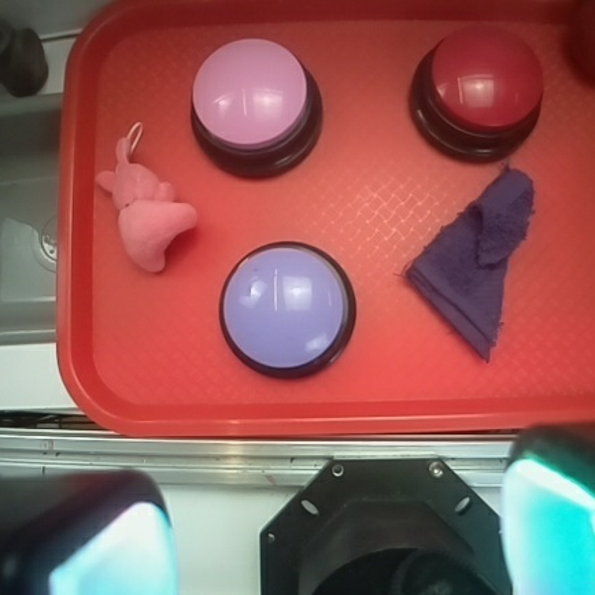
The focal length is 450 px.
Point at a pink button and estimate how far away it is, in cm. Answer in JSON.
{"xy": [250, 85], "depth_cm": 28.7}
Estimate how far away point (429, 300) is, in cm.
31.0
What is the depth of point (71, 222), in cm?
30.0
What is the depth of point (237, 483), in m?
0.30
